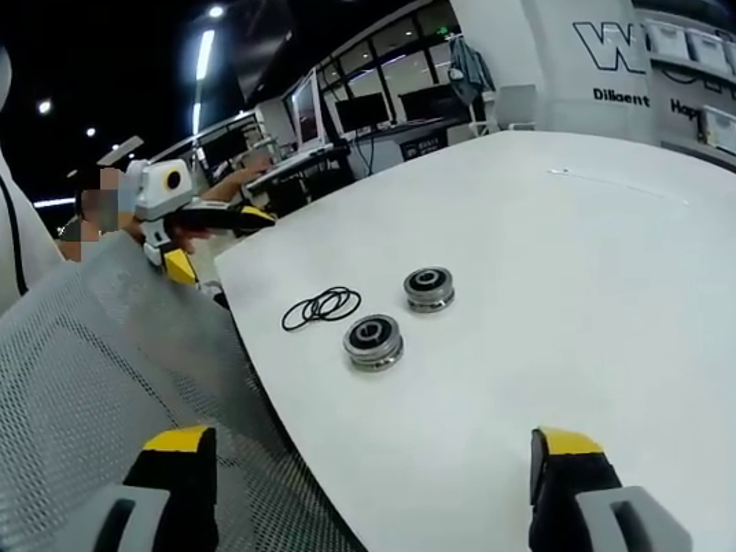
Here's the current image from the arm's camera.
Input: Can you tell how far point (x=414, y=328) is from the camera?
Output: 22.0 centimetres
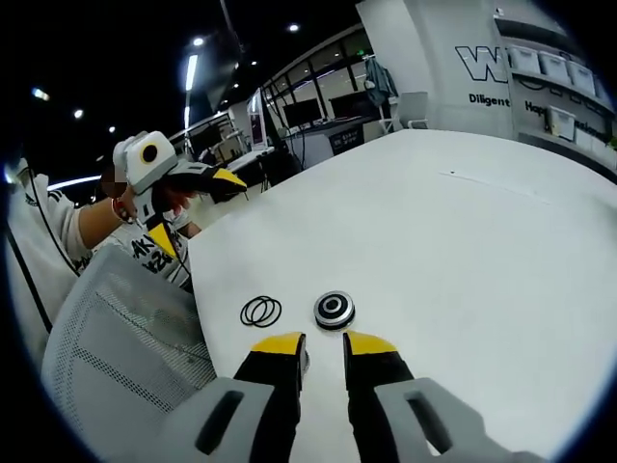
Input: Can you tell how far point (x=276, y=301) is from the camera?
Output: 25.1 centimetres
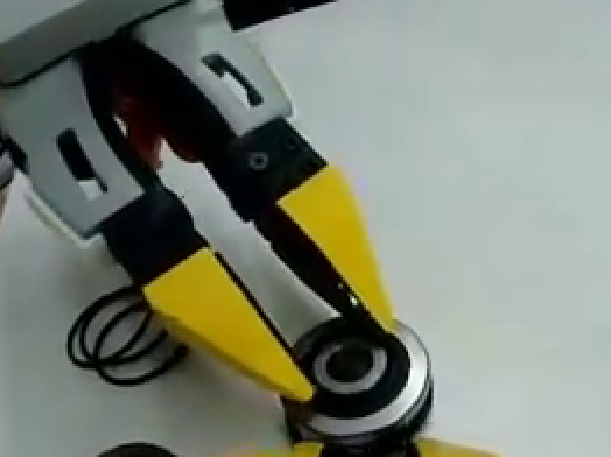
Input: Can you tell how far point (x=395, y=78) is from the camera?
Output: 33.1 centimetres
